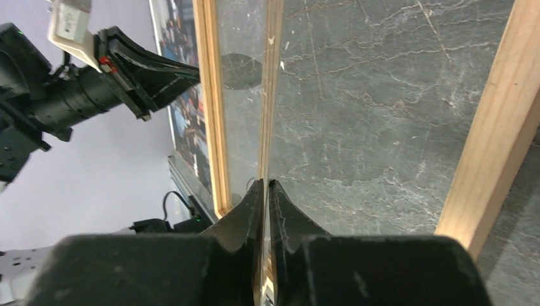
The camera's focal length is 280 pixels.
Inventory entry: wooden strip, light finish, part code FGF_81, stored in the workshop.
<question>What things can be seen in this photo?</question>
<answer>A dark veined stone-like surface, light wooden strips, a black and white robot arm, a black gripper and a dark cable are in view.</answer>
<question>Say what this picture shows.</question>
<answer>A wrist camera looks past a black gripper at a grey veined surface with wooden strips on it, with a black and white robot arm off to the left.</answer>
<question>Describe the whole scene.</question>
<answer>The view is tilted, with a dark grey, marble-like surface filling much of the picture and pale wooden strips running across it. The camera's own black gripper is at the bottom, and a black and white robot arm reaches in from the left in front of a pale background.</answer>
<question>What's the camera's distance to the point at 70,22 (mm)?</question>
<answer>about 263 mm</answer>
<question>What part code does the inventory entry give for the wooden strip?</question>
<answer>The part code given is FGF_81.</answer>
